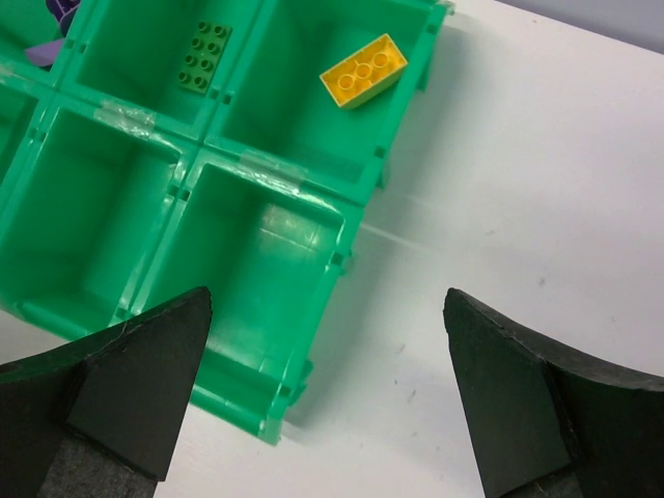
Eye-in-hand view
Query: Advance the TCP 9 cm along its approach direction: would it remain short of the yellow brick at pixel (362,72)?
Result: Yes
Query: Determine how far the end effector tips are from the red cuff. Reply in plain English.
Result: There isn't a red cuff in this view.
